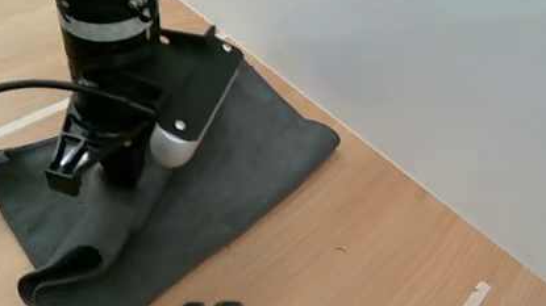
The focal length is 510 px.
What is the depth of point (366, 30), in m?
0.54
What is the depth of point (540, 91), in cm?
44.7
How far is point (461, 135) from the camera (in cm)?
52.4
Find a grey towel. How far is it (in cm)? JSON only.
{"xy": [107, 247], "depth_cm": 43.0}
